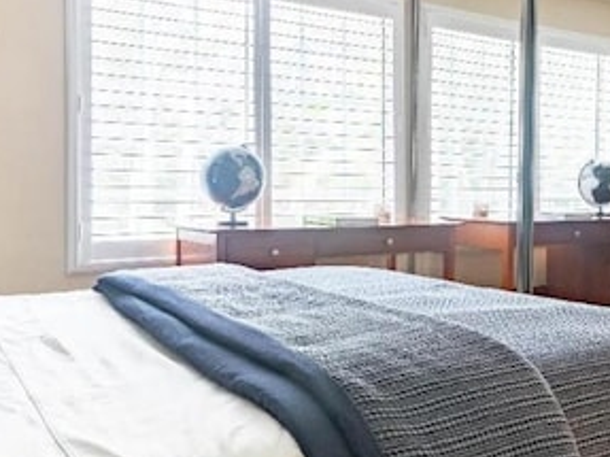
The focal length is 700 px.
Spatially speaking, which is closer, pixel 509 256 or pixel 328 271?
pixel 328 271

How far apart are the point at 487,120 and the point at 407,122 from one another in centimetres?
59

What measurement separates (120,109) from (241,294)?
2044 millimetres

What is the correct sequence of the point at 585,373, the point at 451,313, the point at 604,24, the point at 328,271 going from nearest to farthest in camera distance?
the point at 585,373, the point at 451,313, the point at 328,271, the point at 604,24

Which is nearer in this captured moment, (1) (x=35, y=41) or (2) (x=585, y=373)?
(2) (x=585, y=373)

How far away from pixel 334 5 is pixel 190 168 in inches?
51.0

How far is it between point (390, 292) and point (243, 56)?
2.30 m

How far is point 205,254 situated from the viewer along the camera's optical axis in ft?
10.7

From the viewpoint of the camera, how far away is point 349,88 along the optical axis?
4.02m

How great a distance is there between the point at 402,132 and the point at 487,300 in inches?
107

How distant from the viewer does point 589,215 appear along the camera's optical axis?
3.17 m

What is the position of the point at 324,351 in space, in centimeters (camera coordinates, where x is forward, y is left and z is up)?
(107, -3, -19)

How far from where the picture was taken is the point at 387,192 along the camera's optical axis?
4.16 m

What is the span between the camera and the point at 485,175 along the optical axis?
12.5 feet

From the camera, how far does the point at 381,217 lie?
13.2ft

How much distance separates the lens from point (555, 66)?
131 inches

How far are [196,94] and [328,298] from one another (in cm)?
230

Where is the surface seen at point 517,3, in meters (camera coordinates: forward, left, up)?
(3.49, -1.09, 1.15)

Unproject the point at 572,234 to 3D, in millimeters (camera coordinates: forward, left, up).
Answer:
(3248, -1260, -27)

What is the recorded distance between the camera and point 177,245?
349 cm

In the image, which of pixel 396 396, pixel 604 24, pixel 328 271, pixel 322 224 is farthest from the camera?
pixel 322 224

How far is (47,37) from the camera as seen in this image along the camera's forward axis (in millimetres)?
3208

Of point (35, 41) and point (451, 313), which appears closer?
point (451, 313)
